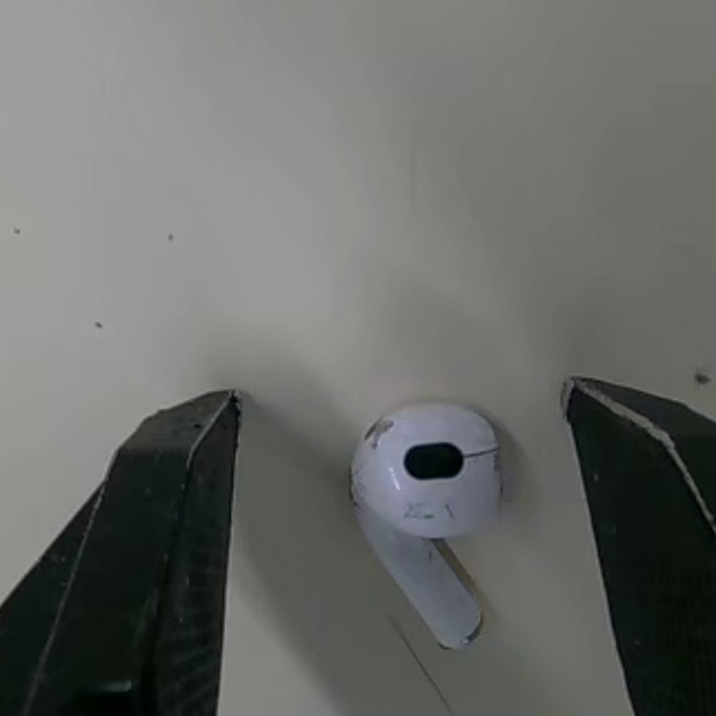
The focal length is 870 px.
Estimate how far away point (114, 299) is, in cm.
10.3
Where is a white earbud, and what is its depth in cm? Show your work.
Location: (428, 459)
Endpoints: (361, 526), (485, 526)
Size in pixels = 485 - 361 = 124 px
Actual size ≈ 1.5 cm
Distance = focal length * actual size / size in pixels = 870 * 1.5 / 124 = 10.5 cm
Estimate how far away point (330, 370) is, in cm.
10.4
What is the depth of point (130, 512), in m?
0.071
